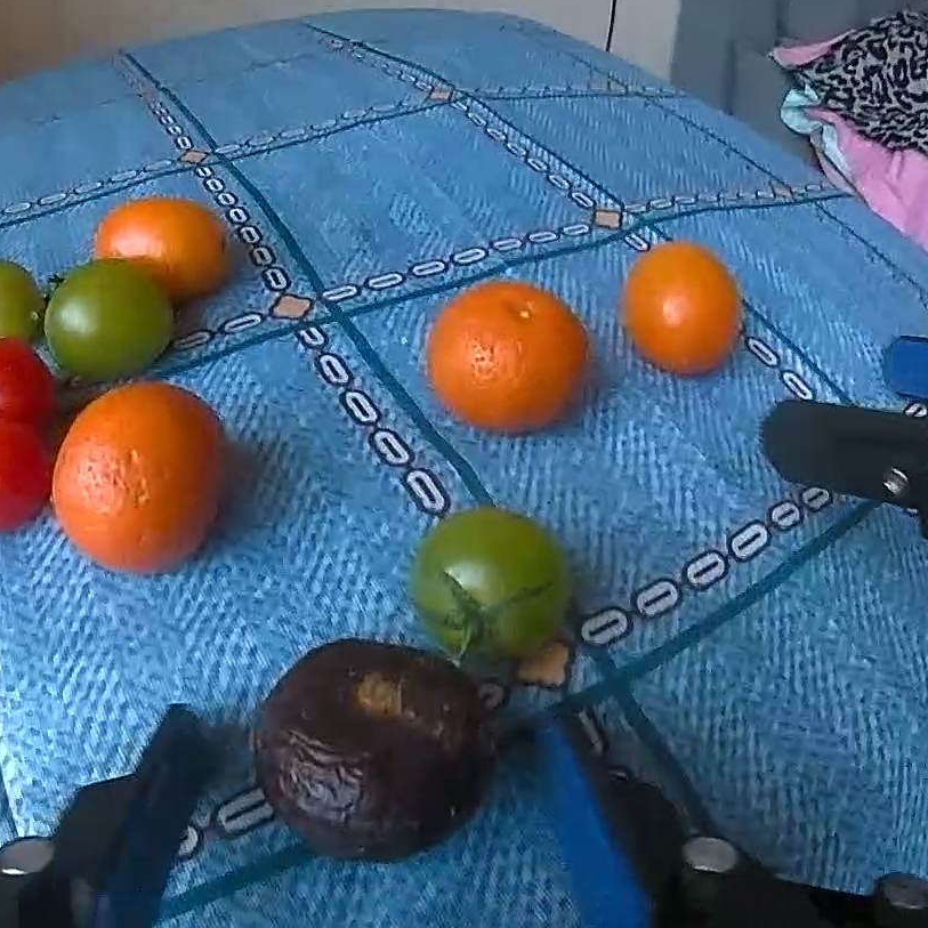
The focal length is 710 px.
Q1. Suppose the wrist-camera picture is spun 180 degrees. Of the smaller orange near [162, 244] or the dark brown fruit near [371, 750], which ends up closer to the image's top?
A) the dark brown fruit B) the smaller orange
A1. A

Q2. If the image's left-right axis were reversed, which side of the dark brown fruit near [371, 750] would the smaller orange near [162, 244] be on: right or left?
A) right B) left
A2. A

Q3. Which way should a wrist camera swing, right or left, to re-center its view from the green tomato near [487, 581] to the smaller orange near [162, 244]?
A) left B) right
A3. A

Q4. Scanning the photo from top to bottom, which of the smaller orange near [162, 244] or the green tomato near [487, 581] would you reach last?
A) the green tomato B) the smaller orange
A4. A

Q5. Would the smaller orange near [162, 244] need a longer hook than the green tomato near [487, 581] to pull it in to the camera?
A) yes B) no
A5. A

Q6. Using a camera frame where z increases straight out from the lens, is the z value of the dark brown fruit near [371, 750] smaller than that of the smaller orange near [162, 244]?
A) yes B) no
A6. A

